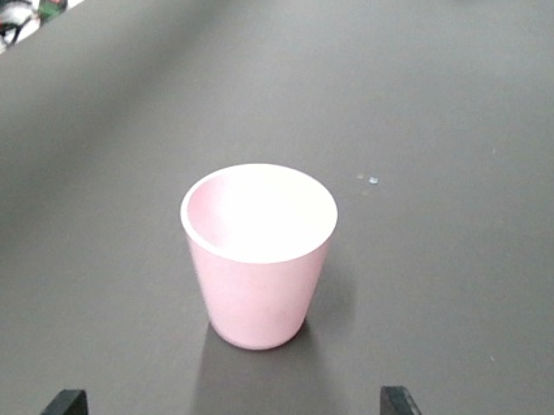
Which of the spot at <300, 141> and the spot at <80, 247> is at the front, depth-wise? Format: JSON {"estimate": "spot at <80, 247>"}
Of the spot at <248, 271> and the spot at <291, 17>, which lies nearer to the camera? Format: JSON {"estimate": "spot at <248, 271>"}
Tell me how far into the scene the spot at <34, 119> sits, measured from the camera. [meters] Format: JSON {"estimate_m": 0.468}
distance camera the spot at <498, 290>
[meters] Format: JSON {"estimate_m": 0.320}
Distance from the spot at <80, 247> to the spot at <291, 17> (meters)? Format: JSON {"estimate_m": 0.494}
